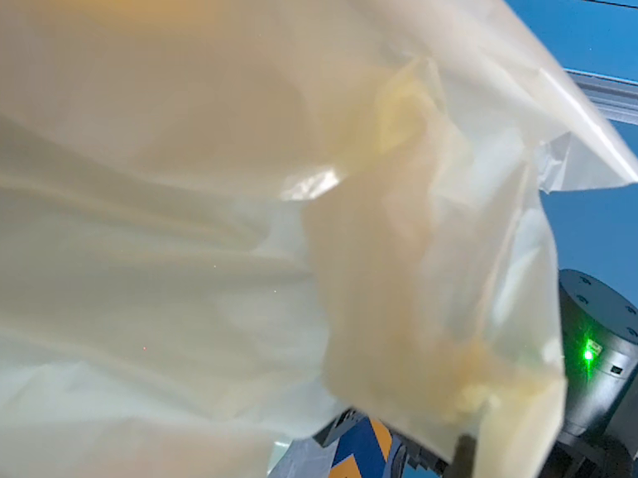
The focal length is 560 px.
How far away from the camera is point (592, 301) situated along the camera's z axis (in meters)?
0.257

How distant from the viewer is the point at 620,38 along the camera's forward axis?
24.38 inches

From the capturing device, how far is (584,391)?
0.246 metres

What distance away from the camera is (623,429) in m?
0.249

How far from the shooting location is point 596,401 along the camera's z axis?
0.247m

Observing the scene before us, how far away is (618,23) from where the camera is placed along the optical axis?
59.2cm

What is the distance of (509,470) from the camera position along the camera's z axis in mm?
84
